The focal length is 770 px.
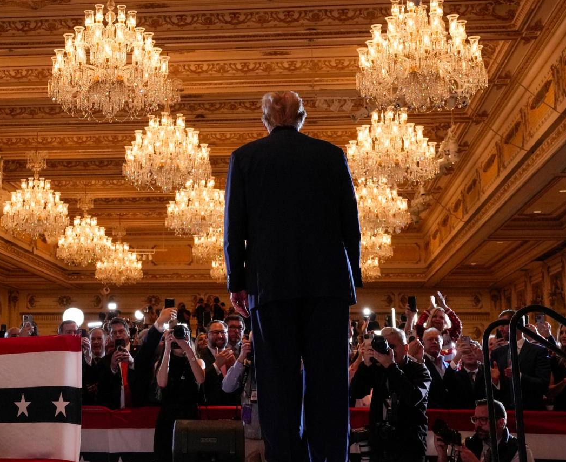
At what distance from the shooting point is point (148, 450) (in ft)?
18.6

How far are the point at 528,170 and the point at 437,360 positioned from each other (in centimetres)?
532

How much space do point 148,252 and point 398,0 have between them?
51.1ft

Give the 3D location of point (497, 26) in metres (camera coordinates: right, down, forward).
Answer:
(2.51, -2.39, 9.03)

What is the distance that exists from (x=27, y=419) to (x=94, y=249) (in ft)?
40.2

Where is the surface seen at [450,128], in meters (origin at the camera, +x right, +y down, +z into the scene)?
(2.75, -1.68, 12.62)

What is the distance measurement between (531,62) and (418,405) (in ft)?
23.0

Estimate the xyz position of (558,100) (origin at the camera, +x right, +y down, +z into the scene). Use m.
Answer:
(3.27, -1.55, 9.13)

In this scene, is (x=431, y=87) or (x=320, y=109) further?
(x=320, y=109)

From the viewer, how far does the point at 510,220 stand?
44.0 feet

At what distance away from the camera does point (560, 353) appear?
306 cm

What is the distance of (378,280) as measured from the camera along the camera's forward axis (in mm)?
21312

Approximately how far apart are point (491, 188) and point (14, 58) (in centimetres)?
752

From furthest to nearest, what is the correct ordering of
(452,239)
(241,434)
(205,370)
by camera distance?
(452,239), (205,370), (241,434)

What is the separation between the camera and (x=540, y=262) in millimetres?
17233

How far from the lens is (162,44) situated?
9558 mm

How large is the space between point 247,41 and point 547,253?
30.8ft

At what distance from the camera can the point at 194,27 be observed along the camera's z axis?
932cm

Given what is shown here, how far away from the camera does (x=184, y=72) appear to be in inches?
445

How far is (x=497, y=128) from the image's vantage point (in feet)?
39.9

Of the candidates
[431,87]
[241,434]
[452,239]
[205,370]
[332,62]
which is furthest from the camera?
[452,239]

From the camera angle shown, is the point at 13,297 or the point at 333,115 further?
the point at 13,297

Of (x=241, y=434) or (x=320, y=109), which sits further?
(x=320, y=109)
